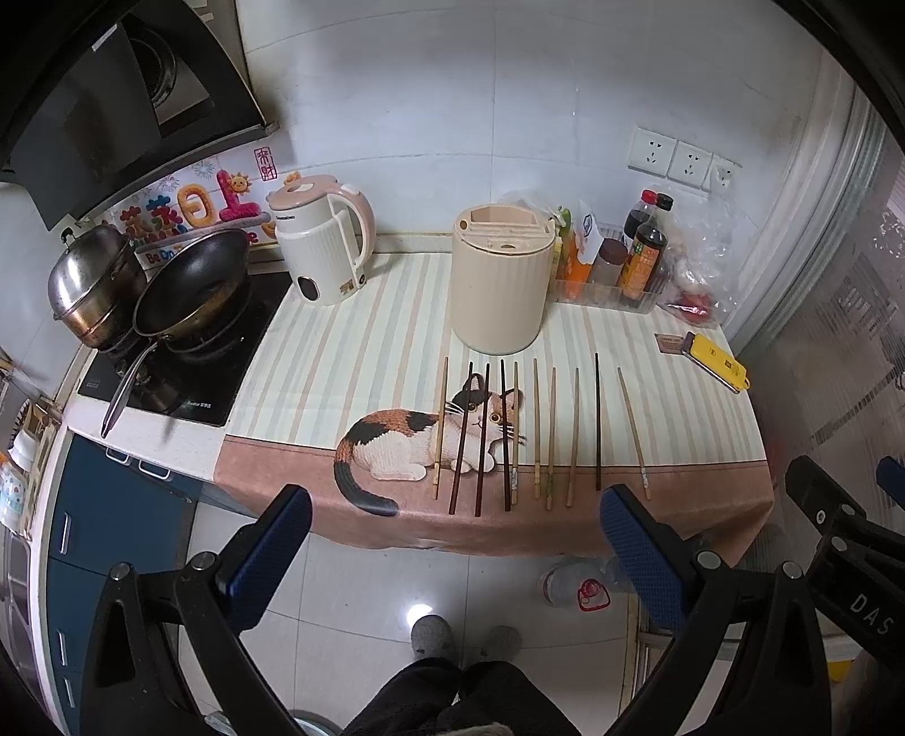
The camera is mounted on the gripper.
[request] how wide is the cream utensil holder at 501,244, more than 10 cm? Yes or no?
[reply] yes
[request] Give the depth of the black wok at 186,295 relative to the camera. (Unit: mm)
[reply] 574 mm
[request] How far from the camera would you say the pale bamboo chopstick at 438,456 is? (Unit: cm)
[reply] 45.3 cm
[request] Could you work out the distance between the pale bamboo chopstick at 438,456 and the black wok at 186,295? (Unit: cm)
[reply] 64.7 cm
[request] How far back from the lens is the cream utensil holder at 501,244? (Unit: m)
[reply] 0.406 m
